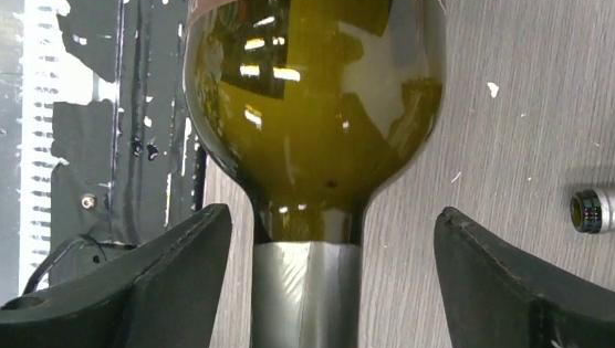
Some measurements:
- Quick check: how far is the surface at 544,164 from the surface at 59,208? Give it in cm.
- 34.6 centimeters
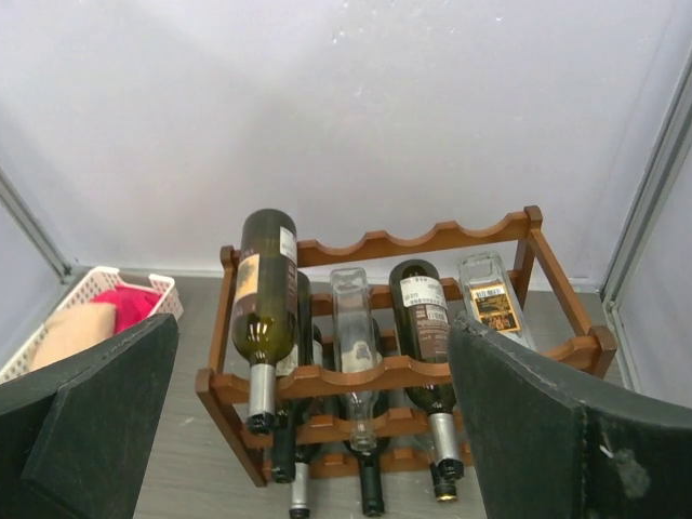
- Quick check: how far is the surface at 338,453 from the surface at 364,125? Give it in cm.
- 49.4 centimeters
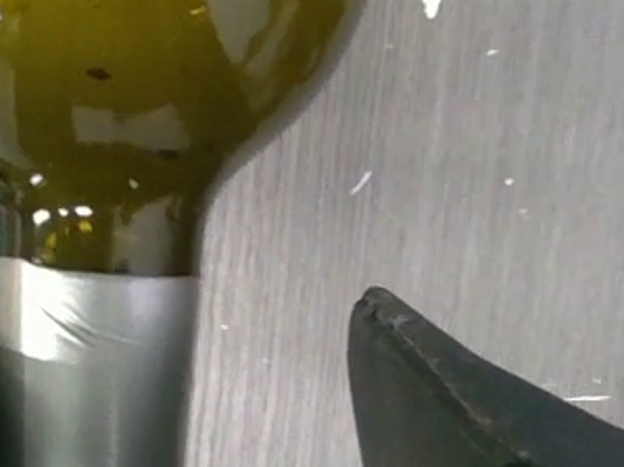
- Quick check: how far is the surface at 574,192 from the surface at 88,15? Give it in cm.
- 25.3 centimeters
